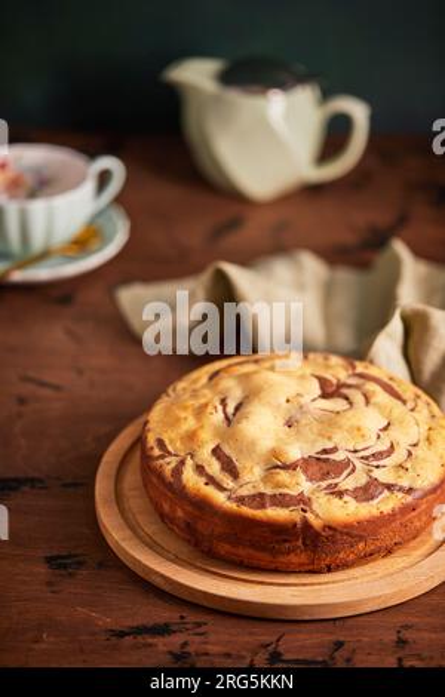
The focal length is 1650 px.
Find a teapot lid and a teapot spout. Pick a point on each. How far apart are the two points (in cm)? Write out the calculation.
Teapot lid: at (264, 74), depth ≈ 157.7 cm
Teapot spout: at (193, 73), depth ≈ 160.4 cm
Difference across the image ≈ 6.9 cm
Depth difference = 160.4 - 157.7 = 2.7 cm
Total distance = √(difference across the image² + depth difference²) = √(6.9² + 2.7²) = 7.4 cm
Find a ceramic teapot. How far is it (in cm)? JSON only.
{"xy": [263, 125], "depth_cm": 157.6}
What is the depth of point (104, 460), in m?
1.241
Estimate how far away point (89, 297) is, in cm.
145.8
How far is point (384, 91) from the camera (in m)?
1.744
